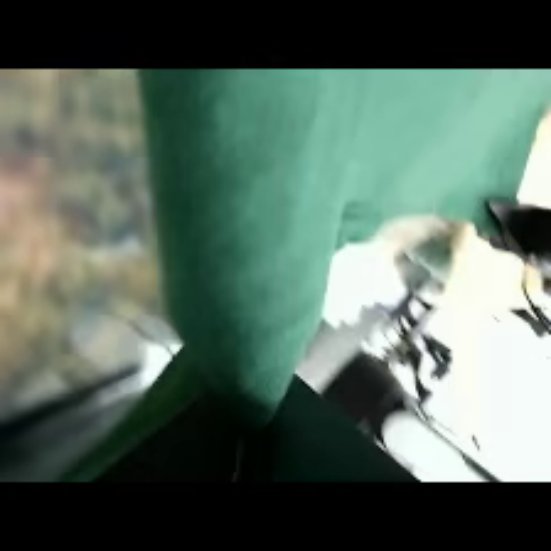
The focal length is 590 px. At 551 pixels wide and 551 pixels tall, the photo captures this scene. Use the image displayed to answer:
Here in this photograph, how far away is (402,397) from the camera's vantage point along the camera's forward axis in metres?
0.704

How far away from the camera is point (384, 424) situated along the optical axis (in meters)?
0.688

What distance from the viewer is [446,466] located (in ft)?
2.166

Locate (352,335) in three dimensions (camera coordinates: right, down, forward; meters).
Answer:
(0.109, 0.058, 0.672)

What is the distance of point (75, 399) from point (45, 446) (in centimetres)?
2.3

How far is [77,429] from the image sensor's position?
266 millimetres

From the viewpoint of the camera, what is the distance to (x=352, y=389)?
0.703 metres

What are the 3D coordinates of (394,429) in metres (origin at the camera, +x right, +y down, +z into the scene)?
(0.159, 0.166, 0.681)

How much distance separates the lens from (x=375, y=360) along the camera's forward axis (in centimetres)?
72.8

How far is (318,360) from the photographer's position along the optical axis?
2.018 feet

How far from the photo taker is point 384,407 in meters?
0.692

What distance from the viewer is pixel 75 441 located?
269mm

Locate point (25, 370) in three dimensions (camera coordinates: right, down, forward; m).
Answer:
(-0.086, 0.032, 0.219)
